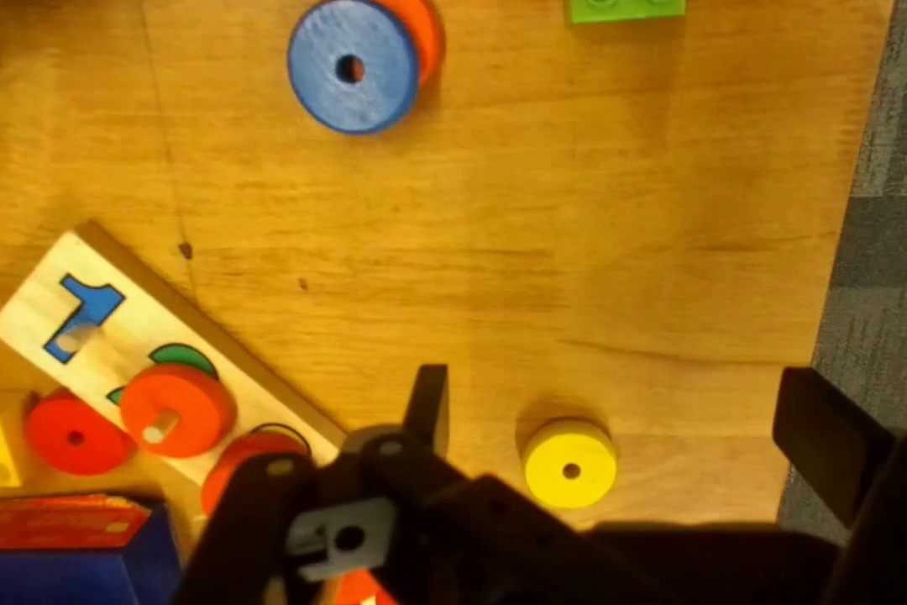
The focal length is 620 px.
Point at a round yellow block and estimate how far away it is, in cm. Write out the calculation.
Position in the image: (553, 467)
Edge pixels: (522, 463), (617, 463)
Span in pixels = 617 - 522 = 95 px
True span ≈ 3.7 cm
Distance from the camera = focal length · true span / span in pixels = 620 · 3.7 / 95 = 24.1 cm
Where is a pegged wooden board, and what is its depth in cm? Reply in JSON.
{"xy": [138, 321], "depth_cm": 21.7}
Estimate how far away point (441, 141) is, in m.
0.201
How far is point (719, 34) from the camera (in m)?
0.186
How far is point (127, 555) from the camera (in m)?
0.237
